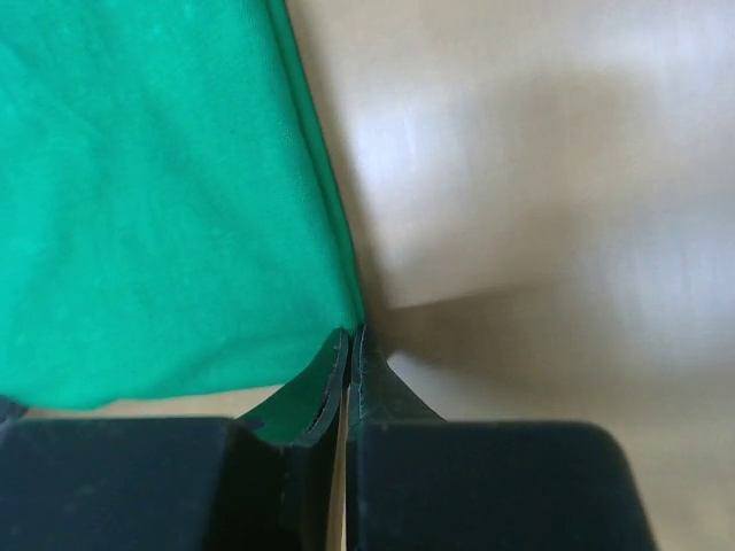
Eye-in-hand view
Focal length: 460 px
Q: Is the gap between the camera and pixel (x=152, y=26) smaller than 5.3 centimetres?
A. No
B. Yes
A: A. No
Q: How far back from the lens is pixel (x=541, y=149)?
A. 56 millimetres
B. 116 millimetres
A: B. 116 millimetres
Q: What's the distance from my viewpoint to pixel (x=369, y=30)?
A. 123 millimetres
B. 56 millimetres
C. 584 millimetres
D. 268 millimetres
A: A. 123 millimetres
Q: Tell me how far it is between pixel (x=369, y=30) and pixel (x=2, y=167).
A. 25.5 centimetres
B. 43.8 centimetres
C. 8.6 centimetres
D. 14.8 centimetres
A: D. 14.8 centimetres
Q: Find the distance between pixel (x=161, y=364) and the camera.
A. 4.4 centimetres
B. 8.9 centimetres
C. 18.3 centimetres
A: C. 18.3 centimetres
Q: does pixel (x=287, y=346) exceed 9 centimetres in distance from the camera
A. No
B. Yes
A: B. Yes
